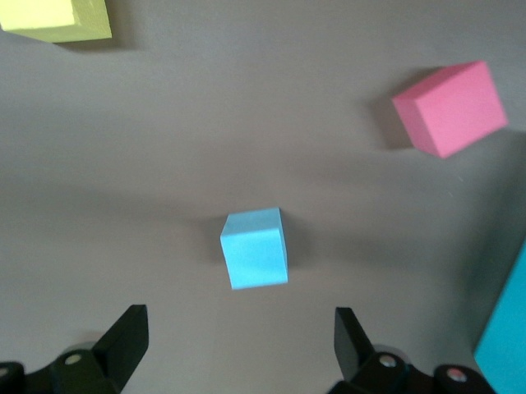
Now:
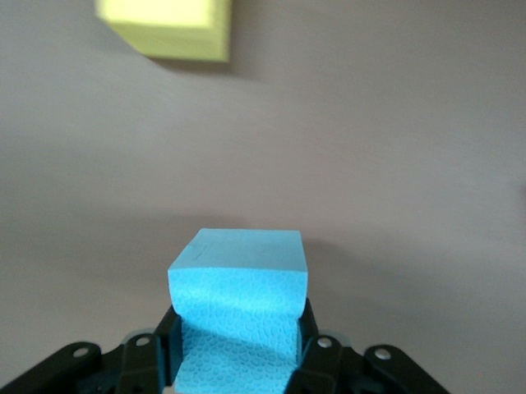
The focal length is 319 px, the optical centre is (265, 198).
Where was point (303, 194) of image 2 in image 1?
[192, 129]
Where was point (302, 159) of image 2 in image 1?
[185, 104]
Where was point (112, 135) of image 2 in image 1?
[48, 108]
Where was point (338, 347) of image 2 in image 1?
on the gripper
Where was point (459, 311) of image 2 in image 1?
[319, 195]
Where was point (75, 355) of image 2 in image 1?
on the gripper
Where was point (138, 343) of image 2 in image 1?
on the gripper
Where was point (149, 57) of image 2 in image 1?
[57, 44]
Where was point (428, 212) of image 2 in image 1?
[284, 128]
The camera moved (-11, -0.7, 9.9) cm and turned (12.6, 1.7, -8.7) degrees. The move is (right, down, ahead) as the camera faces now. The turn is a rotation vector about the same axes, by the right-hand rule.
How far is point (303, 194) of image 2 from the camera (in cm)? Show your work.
Same point in image 1: (192, 129)
Lens distortion: small
Without the rotation = (192, 129) rotated by (-12.6, -1.7, 8.7) degrees = (190, 189)
Parallax in x = 190 - 303 = -113 px
Pixels from centre = 190 - 265 = -75 px
Depth = (focal length * move right - pixels from centre * move ahead) / parallax = (319 * (-11) - (-75) * 9.9) / (-113) = (-3509 - (-742.5)) / (-113) = -2766.5 / (-113) = 24.5 cm
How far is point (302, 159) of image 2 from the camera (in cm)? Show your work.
Same point in image 1: (185, 104)
Lens distortion: small
Without the rotation = (185, 104) rotated by (-12.6, -1.7, 8.7) degrees = (188, 165)
Parallax in x = 188 - 302 = -114 px
Pixels from centre = 188 - 265 = -77 px
Depth = (focal length * move right - pixels from centre * move ahead) / parallax = (319 * (-11) - (-77) * 9.9) / (-114) = (-3509 - (-762.3)) / (-114) = -2746.7 / (-114) = 24.1 cm
